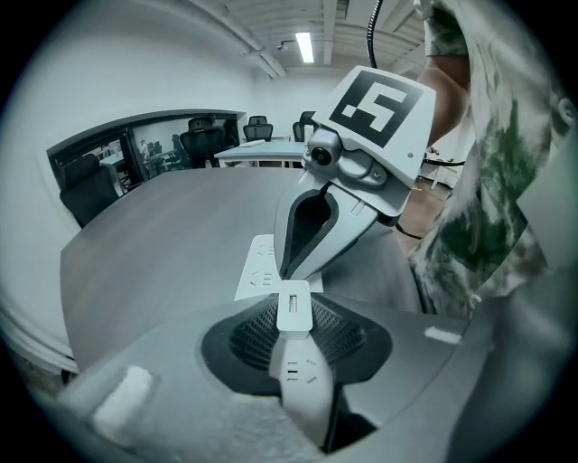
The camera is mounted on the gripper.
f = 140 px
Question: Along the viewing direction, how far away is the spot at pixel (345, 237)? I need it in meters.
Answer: ~0.119m.

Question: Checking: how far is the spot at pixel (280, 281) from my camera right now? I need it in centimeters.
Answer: ~13.9cm.

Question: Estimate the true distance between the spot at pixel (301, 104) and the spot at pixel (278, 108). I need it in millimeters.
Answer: ~555mm.

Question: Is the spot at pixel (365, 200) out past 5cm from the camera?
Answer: Yep.

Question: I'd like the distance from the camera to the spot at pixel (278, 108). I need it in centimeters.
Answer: ~266.7cm.

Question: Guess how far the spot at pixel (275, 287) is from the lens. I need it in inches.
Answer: ~5.2in.

